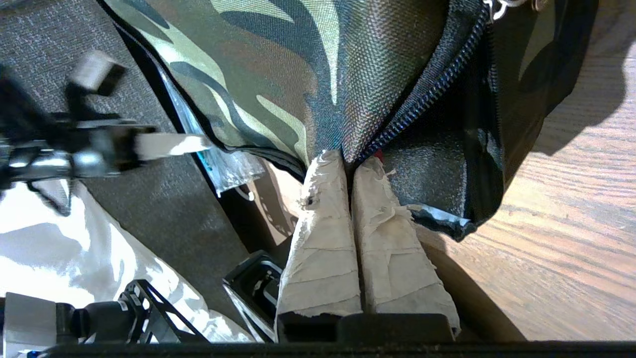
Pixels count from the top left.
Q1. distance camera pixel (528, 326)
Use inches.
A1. 17.9 inches

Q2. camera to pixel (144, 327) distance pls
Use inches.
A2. 24.3 inches

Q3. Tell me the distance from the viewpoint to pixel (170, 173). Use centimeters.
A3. 74.1 centimeters

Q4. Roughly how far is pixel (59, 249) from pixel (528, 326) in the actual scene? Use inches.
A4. 32.9 inches

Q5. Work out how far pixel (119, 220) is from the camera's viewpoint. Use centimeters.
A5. 69.4 centimeters

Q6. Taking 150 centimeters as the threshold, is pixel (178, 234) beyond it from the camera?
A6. no

